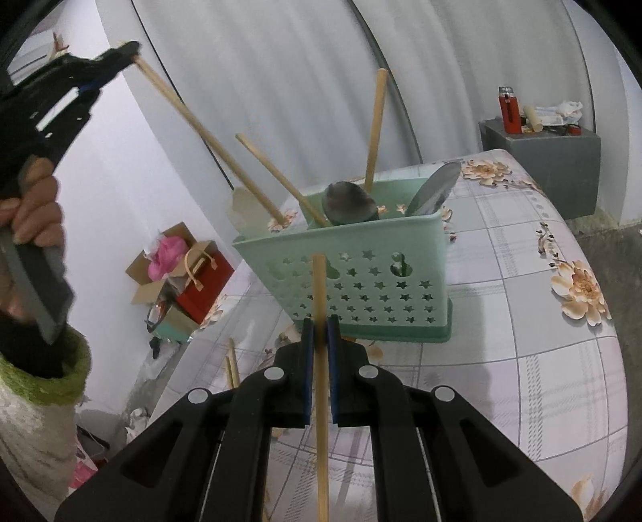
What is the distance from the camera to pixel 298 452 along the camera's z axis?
0.183 m

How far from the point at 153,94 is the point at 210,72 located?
0.313 metres

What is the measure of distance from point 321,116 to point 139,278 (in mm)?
1354

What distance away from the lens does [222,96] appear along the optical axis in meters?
0.955

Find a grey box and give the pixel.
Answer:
(538, 161)

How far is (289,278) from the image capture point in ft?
0.752

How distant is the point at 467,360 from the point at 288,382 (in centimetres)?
18.9

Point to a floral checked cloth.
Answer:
(522, 361)

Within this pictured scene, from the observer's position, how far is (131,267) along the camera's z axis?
1.184 m

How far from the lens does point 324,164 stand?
3.672ft

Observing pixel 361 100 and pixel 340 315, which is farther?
pixel 361 100

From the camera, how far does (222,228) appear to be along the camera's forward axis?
1.239m

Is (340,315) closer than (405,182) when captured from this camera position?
No

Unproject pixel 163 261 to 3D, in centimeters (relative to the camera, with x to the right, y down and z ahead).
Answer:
(-82.6, -1.9, 112.9)

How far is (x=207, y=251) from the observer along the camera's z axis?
1.179 meters

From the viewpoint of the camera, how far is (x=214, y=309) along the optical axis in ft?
1.364

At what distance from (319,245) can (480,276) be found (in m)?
0.199

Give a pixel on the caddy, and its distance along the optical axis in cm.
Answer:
[361, 289], 20.3 cm

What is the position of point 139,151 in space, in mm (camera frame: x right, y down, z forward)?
(-907, -579, 911)

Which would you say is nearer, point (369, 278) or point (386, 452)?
point (386, 452)
